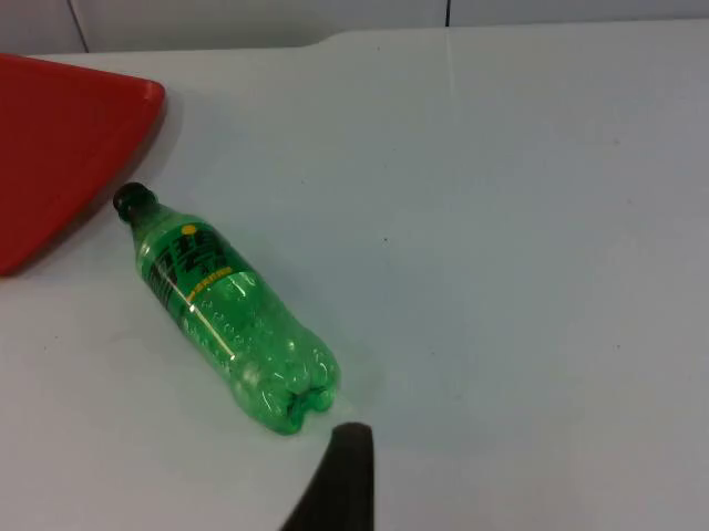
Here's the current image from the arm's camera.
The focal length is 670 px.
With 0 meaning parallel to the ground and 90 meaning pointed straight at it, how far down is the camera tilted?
49 degrees
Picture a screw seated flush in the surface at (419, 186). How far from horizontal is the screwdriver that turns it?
90 degrees
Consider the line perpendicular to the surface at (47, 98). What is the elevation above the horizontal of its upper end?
88 degrees
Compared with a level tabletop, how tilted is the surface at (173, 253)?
16 degrees
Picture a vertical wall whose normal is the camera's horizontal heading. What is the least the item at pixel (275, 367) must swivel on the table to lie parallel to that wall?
48 degrees
